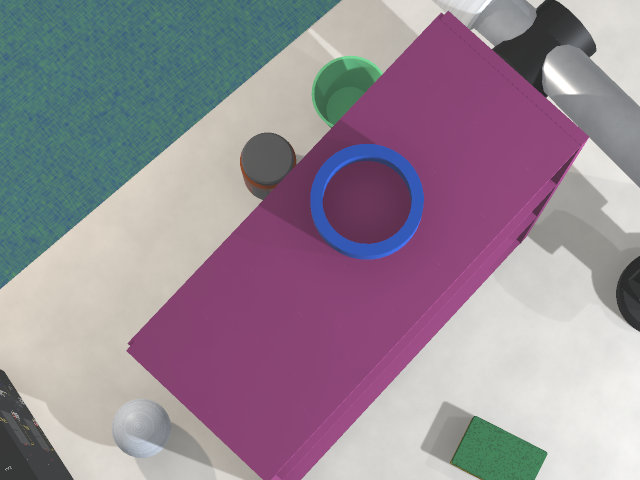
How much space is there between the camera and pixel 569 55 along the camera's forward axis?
1923 mm

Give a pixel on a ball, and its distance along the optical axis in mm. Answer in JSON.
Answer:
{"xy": [141, 428], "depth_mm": 2167}

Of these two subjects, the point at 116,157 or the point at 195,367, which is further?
the point at 116,157

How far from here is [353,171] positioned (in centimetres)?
168.0

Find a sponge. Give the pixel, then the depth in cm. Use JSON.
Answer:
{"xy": [496, 453], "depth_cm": 219.4}

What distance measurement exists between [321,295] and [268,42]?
1358mm

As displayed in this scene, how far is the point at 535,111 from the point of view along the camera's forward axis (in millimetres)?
1686

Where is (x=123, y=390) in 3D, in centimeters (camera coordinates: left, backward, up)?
(22.6, -224.0, -17.3)

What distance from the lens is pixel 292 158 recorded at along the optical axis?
217.0 centimetres

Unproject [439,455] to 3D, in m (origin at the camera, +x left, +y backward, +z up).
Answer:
(-0.136, -2.226, -0.246)

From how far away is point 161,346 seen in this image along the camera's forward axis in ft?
5.445

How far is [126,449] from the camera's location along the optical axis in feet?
7.153

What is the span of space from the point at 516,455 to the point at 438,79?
0.642 m

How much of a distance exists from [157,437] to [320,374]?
0.561m

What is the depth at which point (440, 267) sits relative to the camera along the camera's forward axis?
1667 millimetres

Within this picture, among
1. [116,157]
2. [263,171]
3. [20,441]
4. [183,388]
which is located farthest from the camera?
[116,157]

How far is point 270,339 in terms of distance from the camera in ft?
5.445

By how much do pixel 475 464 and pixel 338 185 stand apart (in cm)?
61.6

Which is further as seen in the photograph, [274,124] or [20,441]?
[274,124]
